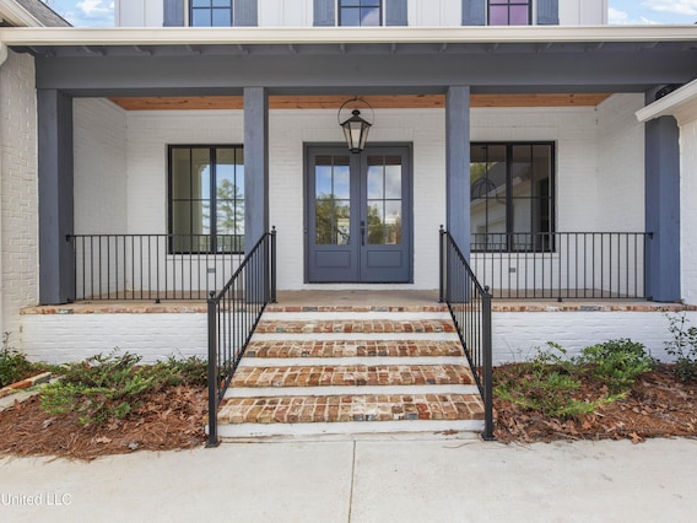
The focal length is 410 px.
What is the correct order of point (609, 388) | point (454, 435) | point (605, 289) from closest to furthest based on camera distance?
1. point (454, 435)
2. point (609, 388)
3. point (605, 289)

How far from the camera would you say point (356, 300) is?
4.76 m

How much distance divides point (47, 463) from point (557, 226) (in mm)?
6303

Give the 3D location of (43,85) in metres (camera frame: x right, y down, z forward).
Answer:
(-3.23, -1.87, 4.46)

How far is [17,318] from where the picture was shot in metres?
4.27

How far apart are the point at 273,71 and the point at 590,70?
335 cm

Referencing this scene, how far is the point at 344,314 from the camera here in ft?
14.0

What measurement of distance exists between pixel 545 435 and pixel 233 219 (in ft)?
16.7

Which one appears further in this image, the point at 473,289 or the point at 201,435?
the point at 473,289

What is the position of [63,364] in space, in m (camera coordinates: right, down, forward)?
(-2.89, 1.04, 4.26)

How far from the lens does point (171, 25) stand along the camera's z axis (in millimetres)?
5429

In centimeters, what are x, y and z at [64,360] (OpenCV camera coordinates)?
(-293, 102, 433)

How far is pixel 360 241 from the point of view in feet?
20.0

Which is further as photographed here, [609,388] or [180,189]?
[180,189]

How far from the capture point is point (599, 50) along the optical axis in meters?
4.16

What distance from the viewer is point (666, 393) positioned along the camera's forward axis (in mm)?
3377

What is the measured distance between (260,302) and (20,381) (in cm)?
222

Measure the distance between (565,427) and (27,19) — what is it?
5.90 meters

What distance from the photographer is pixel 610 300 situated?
4578mm

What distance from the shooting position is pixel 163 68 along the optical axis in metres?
4.40

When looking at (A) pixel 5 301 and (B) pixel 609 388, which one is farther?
(A) pixel 5 301

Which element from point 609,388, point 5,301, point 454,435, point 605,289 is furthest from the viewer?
point 605,289

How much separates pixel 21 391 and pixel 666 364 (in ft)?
19.9
